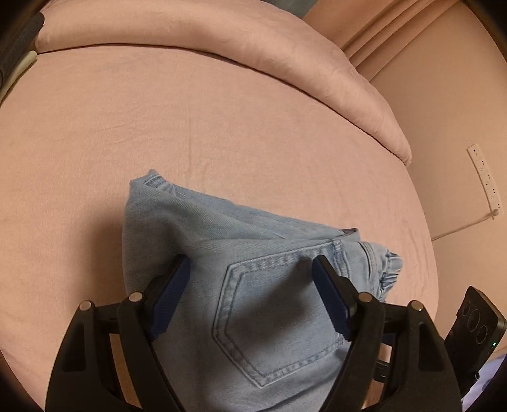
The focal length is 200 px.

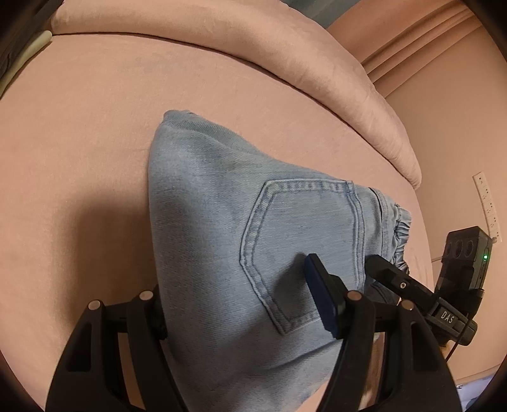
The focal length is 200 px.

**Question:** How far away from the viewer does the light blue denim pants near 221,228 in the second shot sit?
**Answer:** 4 inches

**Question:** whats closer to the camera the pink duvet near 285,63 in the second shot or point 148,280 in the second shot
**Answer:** point 148,280 in the second shot

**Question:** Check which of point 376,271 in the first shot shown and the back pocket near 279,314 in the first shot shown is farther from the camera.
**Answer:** point 376,271 in the first shot shown

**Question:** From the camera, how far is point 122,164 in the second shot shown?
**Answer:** 4 inches

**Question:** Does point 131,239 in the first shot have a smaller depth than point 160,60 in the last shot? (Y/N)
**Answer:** Y

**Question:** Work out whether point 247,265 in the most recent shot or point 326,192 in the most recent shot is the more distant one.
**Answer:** point 326,192 in the most recent shot

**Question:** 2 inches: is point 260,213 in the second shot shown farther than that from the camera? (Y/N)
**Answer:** Y

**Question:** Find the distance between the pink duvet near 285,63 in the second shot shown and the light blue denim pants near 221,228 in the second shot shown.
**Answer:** 10 inches

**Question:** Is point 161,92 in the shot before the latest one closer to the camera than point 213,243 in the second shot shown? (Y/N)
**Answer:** N

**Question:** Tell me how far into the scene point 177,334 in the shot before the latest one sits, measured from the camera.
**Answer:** 4 inches

